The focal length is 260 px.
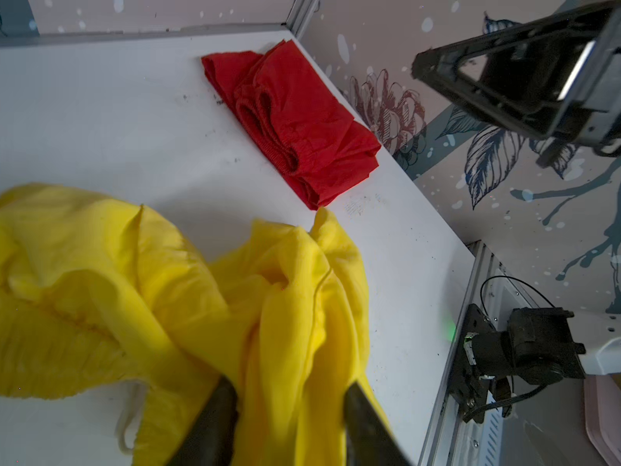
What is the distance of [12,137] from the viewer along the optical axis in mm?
247

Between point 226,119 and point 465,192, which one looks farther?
point 465,192

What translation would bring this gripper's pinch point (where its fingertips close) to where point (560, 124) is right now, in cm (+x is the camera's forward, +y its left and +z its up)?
(8.9, -17.0, 11.4)

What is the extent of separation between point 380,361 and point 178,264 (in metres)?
0.354

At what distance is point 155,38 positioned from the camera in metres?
0.412

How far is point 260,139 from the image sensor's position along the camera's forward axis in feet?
1.370

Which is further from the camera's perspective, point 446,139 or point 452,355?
point 446,139

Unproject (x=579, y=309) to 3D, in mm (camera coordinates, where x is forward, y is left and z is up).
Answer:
(685, -629, -168)

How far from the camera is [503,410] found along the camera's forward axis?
48.9 cm

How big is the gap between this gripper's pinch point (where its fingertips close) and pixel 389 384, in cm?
35.1

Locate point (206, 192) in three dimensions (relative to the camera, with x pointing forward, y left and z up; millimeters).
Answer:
(347, 145, 52)

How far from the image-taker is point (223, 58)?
42.6 centimetres

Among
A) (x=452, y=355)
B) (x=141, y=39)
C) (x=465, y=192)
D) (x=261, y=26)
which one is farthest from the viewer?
(x=465, y=192)

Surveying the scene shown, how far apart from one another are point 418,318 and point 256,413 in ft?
1.498

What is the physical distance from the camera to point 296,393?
8.0 centimetres

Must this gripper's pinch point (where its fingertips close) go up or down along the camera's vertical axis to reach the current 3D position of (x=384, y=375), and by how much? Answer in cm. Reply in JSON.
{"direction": "down", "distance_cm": 14.1}

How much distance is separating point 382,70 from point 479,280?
0.515m

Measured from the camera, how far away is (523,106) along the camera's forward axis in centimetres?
17.5

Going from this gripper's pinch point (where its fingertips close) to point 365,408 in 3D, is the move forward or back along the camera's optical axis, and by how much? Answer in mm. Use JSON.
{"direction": "back", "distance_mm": 17}

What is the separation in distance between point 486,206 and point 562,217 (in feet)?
0.428

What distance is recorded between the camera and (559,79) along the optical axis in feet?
0.547

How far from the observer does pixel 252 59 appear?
19.09 inches

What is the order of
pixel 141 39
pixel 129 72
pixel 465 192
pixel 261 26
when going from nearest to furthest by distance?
pixel 129 72 → pixel 141 39 → pixel 261 26 → pixel 465 192

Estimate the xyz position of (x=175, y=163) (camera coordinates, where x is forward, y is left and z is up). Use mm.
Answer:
(339, 185, 89)

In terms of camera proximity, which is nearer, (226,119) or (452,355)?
(226,119)

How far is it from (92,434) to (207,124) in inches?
14.64

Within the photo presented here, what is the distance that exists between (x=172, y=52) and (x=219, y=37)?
123 millimetres
